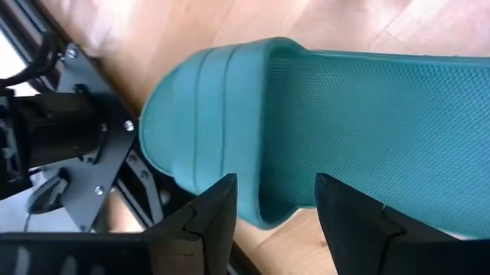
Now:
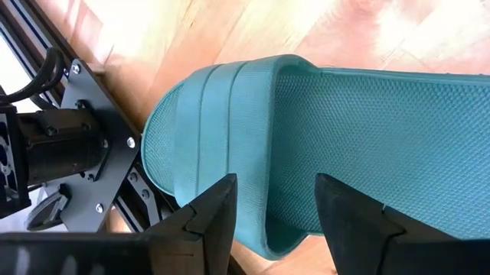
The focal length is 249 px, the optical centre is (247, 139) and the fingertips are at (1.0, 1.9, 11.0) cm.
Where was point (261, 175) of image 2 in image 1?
[255, 157]
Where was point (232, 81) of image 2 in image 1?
[226, 65]
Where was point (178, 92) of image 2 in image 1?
[174, 77]
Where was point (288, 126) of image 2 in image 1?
[280, 108]
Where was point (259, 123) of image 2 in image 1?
[252, 107]
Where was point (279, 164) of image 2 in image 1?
[272, 144]
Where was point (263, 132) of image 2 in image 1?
[257, 116]
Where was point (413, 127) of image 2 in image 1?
[397, 106]
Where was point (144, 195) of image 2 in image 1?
[143, 176]
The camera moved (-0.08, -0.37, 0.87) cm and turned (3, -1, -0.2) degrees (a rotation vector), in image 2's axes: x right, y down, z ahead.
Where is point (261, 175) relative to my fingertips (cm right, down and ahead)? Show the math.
Match in image 1: (255, 157)
Lens distortion: small
Without the rotation = (255, 157) rotated by (-3, 1, 0.2) degrees = (259, 170)
Shift in y = 170 - 175 = -5 px, too small to triangulate
Depth ~ 12.0 cm
Right of the camera = (x - centre x) * depth / focal length = (261 - 247) * 12.0 / 249 = 0.7 cm
Down from the camera = (y - centre y) * depth / focal length = (175 - 139) * 12.0 / 249 = 1.7 cm
From the fingertips = (right, down, depth) - fingertips = (0.7, 1.7, 12.0) - (1.0, 1.9, 11.0) = (-0.3, -0.2, 1.0) cm
Between the fingers? maybe
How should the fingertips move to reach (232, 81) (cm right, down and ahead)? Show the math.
Match in image 1: (226, 65)
Lens distortion: small
Without the rotation = (226, 65) rotated by (-3, 1, 0.2) degrees = (231, 79)
Shift in y = 79 - 81 = -2 px, too small to triangulate
Depth ~ 12.7 cm
Right of the camera = (x - centre x) * depth / focal length = (232 - 247) * 12.7 / 249 = -0.8 cm
Down from the camera = (y - centre y) * depth / focal length = (81 - 139) * 12.7 / 249 = -3.0 cm
From the fingertips = (right, down, depth) - fingertips = (-0.8, -3.0, 12.7) - (1.0, 1.9, 11.0) = (-1.8, -4.9, 1.7) cm
Between the fingers? no
